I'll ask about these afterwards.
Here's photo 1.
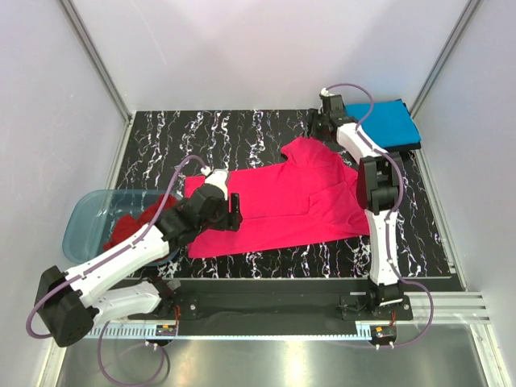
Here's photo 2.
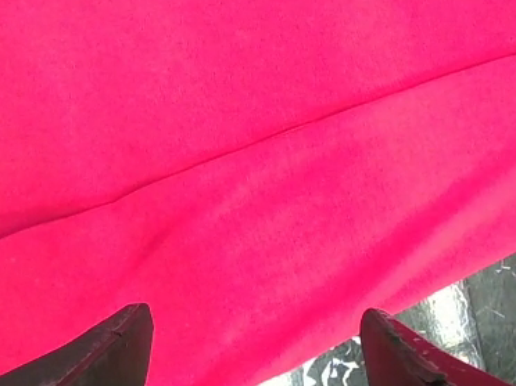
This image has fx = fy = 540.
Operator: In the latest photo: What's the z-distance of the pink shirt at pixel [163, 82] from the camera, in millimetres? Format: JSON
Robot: {"value_mm": 271}
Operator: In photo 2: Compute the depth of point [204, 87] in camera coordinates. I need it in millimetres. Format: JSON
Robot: {"value_mm": 275}
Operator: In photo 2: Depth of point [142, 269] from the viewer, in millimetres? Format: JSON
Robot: {"value_mm": 261}
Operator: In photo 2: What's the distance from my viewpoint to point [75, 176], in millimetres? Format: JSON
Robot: {"value_mm": 260}
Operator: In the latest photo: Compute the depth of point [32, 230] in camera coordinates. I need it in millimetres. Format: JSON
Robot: {"value_mm": 251}
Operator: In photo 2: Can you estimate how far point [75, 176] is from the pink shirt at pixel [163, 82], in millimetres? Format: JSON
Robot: {"value_mm": 62}
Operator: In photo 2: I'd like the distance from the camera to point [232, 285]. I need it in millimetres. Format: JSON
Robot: {"value_mm": 269}
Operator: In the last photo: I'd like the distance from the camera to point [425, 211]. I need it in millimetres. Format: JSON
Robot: {"value_mm": 294}
